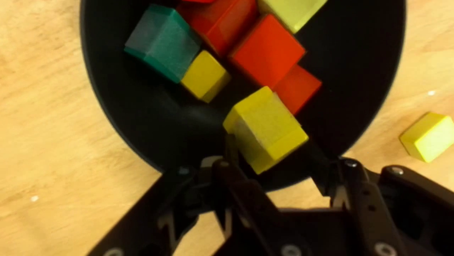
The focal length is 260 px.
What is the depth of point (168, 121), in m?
0.178
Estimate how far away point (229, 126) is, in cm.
16.0
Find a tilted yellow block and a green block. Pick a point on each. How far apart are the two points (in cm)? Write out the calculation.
Tilted yellow block: pixel (269, 124), depth ≈ 14.5 cm
Green block: pixel (163, 43), depth ≈ 15.4 cm
Difference across the image ≈ 7.8 cm
Depth difference = 15.4 - 14.5 = 0.9 cm
Straight-line distance = sqrt(difference across the image^2 + depth difference^2) = sqrt(7.8^2 + 0.9^2) = 7.9 cm
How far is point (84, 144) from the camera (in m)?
0.200
